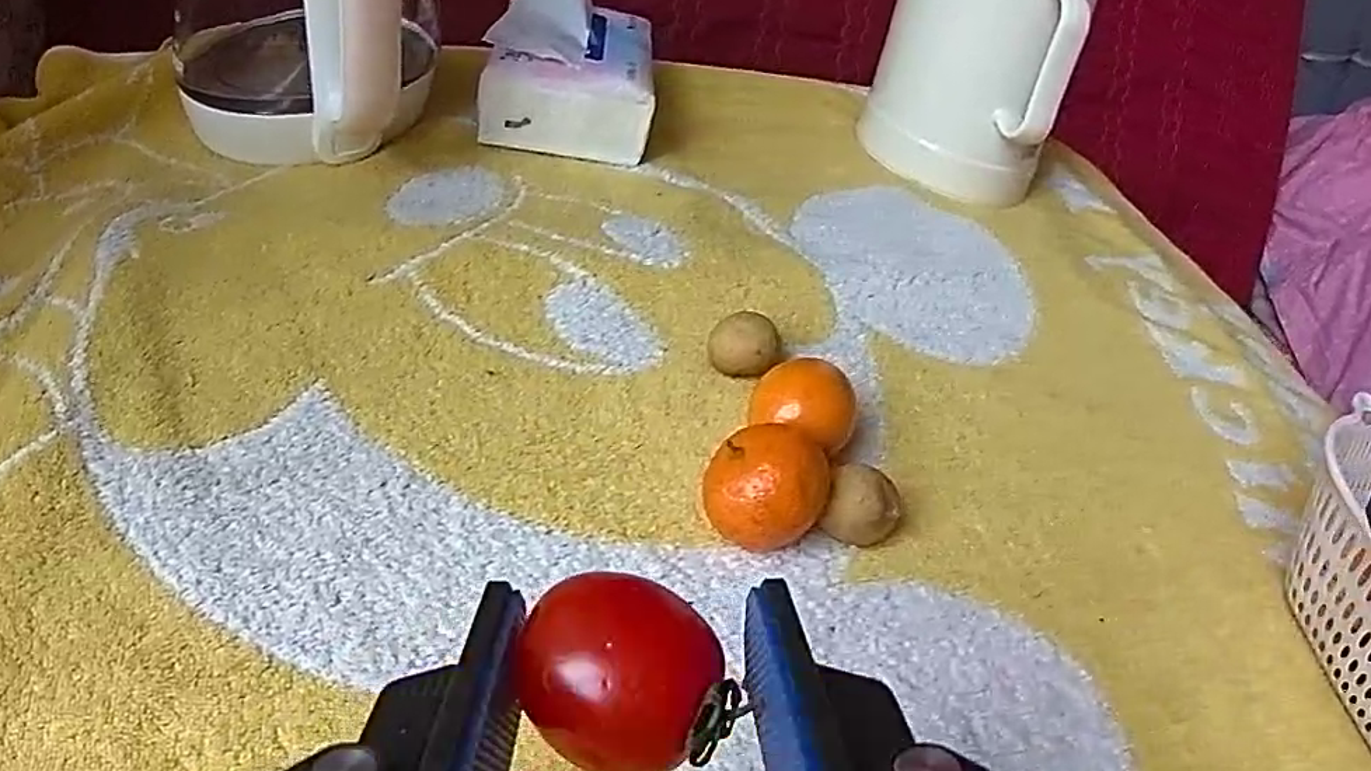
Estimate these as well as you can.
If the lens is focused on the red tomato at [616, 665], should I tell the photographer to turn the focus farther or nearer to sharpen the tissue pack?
farther

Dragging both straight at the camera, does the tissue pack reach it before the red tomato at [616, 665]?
no

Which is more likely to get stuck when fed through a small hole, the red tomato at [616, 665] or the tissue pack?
the tissue pack

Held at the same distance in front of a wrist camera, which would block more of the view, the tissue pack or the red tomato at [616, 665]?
the tissue pack

